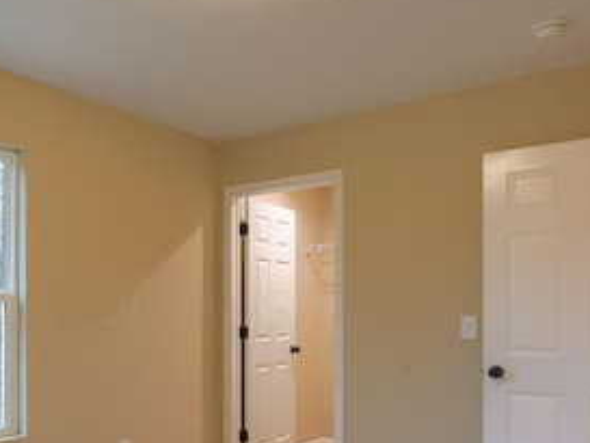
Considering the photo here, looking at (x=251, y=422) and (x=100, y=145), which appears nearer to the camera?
(x=100, y=145)

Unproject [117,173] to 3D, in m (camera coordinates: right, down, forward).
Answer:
(-1.06, -0.29, 3.72)

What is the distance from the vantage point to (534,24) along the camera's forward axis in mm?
3057

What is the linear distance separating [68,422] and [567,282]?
102 inches

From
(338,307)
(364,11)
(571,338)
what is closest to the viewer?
(364,11)

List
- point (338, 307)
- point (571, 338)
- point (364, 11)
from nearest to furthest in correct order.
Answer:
point (364, 11) < point (571, 338) < point (338, 307)

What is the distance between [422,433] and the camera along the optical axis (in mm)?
3682

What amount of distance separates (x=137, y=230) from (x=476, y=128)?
6.41 ft

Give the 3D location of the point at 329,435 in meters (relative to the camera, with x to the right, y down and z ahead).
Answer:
(0.29, 1.93, 5.71)

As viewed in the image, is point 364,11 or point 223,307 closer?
point 364,11

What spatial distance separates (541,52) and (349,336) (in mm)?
1736

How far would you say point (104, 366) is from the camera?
3.46 metres

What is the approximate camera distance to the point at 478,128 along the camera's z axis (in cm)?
376

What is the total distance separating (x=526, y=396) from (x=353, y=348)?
37.6 inches

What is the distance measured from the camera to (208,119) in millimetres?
4081

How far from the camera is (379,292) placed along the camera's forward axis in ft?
12.8

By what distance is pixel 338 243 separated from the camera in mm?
4069

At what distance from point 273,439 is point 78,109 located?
9.19 feet

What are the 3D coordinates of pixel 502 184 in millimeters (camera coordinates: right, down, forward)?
(996, -157, 3571)

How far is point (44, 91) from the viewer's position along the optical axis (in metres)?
3.29

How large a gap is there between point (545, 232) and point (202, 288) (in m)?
2.07

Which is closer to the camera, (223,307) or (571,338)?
(571,338)

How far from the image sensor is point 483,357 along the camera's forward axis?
3546 millimetres
